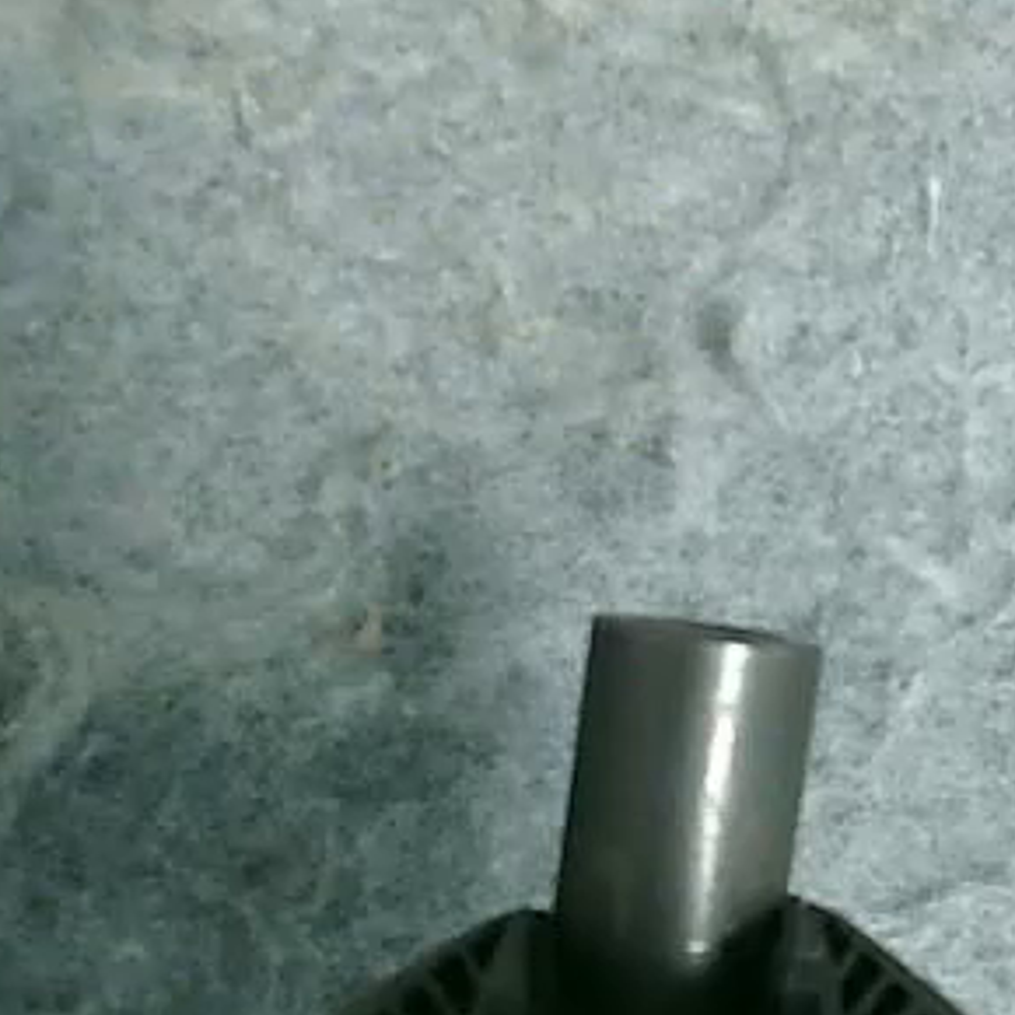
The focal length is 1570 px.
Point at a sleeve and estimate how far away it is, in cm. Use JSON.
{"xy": [698, 782], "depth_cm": 12.3}
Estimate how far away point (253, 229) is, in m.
0.197
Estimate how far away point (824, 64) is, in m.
0.219
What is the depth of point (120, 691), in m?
0.175
